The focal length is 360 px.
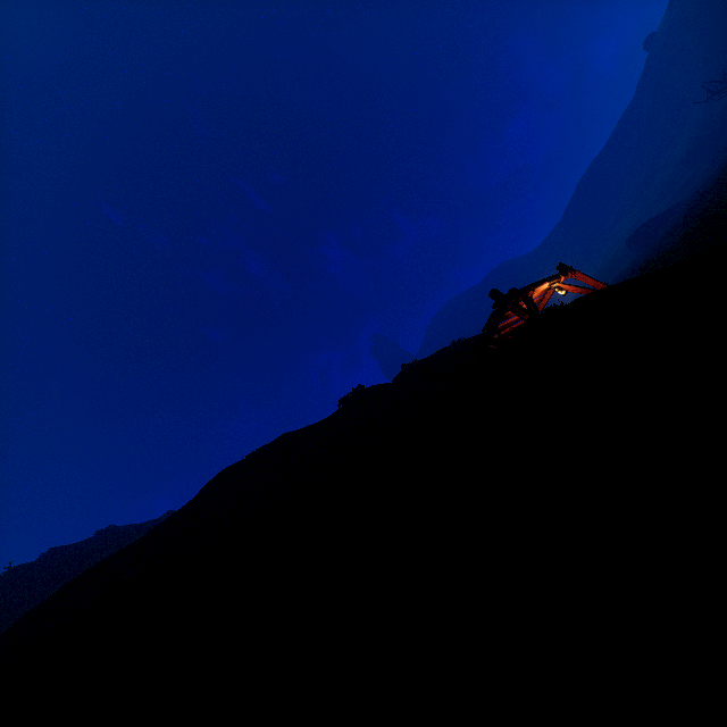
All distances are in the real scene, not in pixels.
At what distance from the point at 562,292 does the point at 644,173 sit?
8938 cm

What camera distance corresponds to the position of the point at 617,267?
5538 cm

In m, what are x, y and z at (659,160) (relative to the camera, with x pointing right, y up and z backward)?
(56.68, 38.84, -69.62)

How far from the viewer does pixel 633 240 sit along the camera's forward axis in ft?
161

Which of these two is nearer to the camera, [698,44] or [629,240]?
[629,240]

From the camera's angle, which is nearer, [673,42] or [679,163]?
[679,163]

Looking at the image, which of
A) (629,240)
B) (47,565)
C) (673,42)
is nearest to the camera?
(47,565)

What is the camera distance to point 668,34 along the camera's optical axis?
6469 cm

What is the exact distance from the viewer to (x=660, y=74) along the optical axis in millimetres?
70188

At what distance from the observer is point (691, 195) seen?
133ft

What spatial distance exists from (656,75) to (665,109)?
7.42 metres

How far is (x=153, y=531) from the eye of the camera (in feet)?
33.9

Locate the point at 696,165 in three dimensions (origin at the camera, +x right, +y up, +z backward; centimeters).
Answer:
(4775, 2839, -5206)

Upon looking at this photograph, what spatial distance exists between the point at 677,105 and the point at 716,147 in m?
25.8

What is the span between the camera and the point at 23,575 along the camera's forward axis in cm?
2536

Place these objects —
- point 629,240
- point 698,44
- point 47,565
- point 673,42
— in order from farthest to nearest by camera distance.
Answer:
point 673,42 → point 698,44 → point 629,240 → point 47,565

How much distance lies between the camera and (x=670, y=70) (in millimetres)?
66375

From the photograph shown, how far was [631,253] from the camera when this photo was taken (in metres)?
54.8

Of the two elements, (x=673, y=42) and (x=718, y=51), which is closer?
(x=718, y=51)

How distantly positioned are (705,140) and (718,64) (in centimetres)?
1166

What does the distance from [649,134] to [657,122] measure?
3692 mm

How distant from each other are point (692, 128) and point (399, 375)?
77.4m

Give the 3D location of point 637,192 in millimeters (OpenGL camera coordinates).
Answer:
(56224, 35038, -74500)
